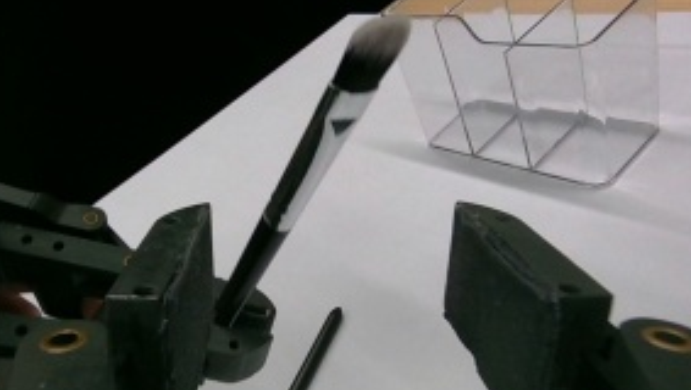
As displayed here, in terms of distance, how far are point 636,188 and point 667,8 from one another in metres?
0.232

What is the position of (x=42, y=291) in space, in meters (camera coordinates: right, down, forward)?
(-0.099, 0.032, 0.163)

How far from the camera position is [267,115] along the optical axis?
1.724 ft

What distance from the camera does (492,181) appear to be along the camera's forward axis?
0.331 meters

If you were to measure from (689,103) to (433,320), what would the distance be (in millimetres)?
195

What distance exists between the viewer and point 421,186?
0.351 m

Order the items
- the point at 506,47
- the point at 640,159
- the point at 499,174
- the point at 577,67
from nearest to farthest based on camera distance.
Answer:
the point at 577,67
the point at 506,47
the point at 640,159
the point at 499,174

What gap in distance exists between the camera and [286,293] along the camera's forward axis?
0.317m

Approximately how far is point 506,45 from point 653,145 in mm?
105

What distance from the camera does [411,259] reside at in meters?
0.304

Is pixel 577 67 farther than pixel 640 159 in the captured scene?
No

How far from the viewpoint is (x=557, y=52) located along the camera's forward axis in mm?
255

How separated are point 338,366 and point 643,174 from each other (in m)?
0.187

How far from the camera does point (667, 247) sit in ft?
0.833

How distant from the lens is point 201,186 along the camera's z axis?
0.464 m

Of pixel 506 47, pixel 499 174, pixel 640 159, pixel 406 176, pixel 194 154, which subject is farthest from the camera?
pixel 194 154

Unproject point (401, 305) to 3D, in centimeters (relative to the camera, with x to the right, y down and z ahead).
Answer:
(2.9, 5.8, 28.0)

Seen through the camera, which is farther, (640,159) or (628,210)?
(640,159)

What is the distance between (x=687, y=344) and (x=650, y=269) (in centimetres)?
19.6

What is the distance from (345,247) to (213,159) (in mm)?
216

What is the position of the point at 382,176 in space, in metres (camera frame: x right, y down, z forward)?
(0.024, -0.012, 0.375)

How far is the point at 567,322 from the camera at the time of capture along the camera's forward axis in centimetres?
7.7

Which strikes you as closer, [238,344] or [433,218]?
[238,344]
